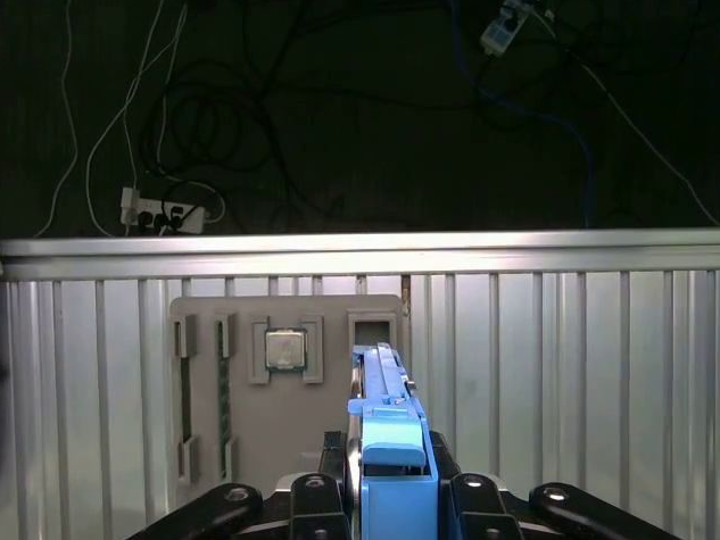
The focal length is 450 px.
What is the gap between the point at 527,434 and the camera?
16.03 inches

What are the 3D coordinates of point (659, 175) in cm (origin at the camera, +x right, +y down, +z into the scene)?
(83.0, -26.2, 123.7)

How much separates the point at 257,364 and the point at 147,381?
11.0 cm

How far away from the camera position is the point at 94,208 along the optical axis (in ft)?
4.09

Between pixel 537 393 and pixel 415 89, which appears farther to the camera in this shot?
pixel 415 89

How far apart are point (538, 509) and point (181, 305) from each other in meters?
0.35

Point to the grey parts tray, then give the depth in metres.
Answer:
[203,396], 0.398 metres

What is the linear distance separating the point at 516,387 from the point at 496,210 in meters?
0.90

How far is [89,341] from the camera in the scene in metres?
0.41

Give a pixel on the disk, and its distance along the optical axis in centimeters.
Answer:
[391,434], 12.7 centimeters

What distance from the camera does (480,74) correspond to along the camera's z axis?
48.30 inches

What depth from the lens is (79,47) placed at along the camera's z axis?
49.28 inches

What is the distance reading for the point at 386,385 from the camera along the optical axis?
0.17 m

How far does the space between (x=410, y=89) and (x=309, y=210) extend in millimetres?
429

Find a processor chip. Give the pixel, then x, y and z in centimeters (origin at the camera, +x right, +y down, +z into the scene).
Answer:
(287,349), at (-6.3, 6.9, 38.7)

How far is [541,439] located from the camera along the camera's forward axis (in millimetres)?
407

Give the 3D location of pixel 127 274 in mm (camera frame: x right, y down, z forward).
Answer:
(-211, 4, 407)

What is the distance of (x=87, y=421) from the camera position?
408mm

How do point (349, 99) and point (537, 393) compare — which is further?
point (349, 99)
